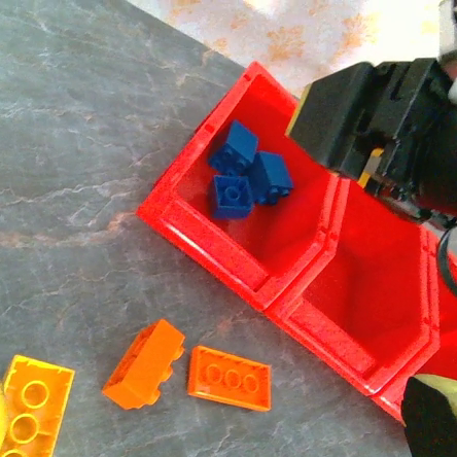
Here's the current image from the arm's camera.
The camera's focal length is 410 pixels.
nearest to the jaws — the small orange brick at pixel [225, 378] or the blue block at pixel [235, 156]?

the small orange brick

Is the small blue brick at pixel [271, 182] within a radius of 50 centimetres around the gripper fingertips? True or false?

true

